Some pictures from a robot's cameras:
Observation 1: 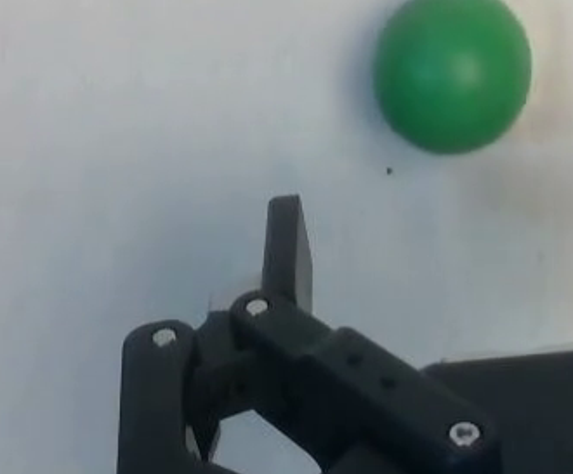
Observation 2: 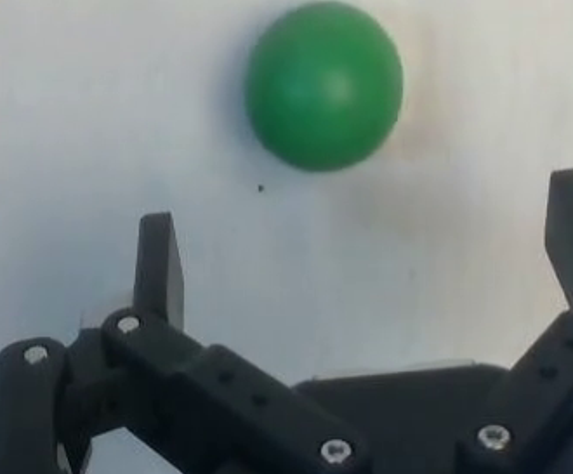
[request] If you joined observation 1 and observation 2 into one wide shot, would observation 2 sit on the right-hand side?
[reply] Yes
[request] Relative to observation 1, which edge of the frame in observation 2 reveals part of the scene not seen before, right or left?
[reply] Right
